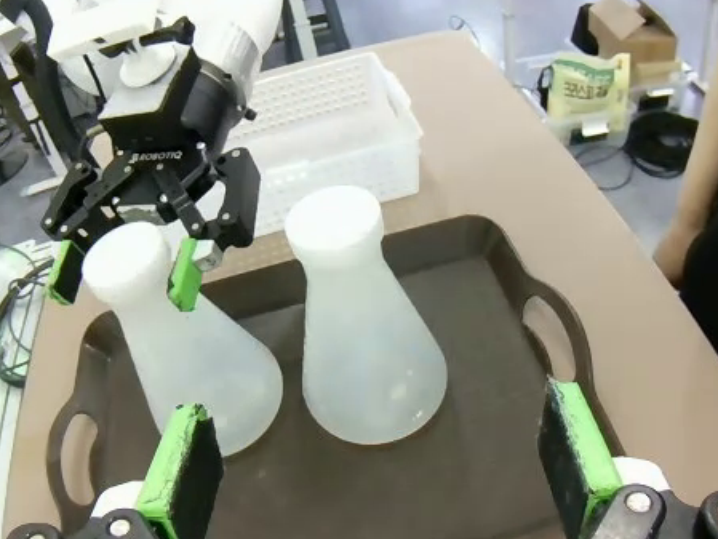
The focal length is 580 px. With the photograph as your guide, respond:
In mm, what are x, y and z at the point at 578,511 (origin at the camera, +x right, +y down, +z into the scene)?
(44, 48, 104)

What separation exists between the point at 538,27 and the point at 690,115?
103.6 cm

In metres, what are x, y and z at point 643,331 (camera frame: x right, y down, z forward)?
(0.224, 0.049, 0.419)

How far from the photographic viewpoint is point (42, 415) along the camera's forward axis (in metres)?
0.467

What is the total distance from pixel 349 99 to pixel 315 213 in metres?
0.435

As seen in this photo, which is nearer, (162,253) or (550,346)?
(162,253)

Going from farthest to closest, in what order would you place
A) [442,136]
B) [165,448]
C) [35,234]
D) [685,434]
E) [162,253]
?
[35,234] → [442,136] → [685,434] → [162,253] → [165,448]

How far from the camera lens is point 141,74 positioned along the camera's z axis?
0.326 meters

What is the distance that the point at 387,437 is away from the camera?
1.268 feet

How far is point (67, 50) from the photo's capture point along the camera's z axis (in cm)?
28.8

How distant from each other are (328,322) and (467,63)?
570 millimetres

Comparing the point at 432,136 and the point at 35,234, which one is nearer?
the point at 432,136

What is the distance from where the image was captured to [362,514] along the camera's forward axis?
359mm

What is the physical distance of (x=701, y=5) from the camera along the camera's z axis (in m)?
2.816

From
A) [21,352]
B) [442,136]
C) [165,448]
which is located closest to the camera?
[165,448]

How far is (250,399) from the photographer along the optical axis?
15.43 inches

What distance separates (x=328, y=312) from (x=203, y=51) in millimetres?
200

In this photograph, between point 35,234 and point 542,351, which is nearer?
point 542,351

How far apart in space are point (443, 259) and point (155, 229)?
26.3 cm

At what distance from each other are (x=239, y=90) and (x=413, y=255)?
20.7 cm

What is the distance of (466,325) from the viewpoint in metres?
0.452

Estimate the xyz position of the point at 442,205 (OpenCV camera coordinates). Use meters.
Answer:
(0.081, -0.063, 0.564)

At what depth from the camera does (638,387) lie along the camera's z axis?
387 mm
